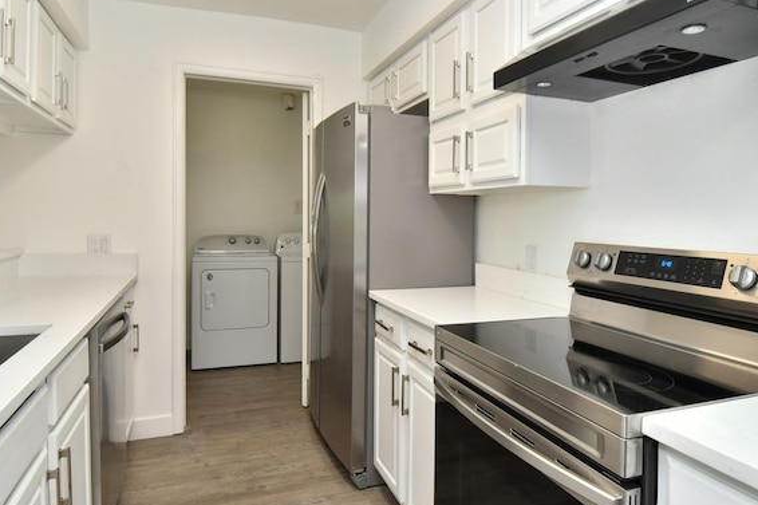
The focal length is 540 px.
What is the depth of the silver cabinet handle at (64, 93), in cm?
263.3
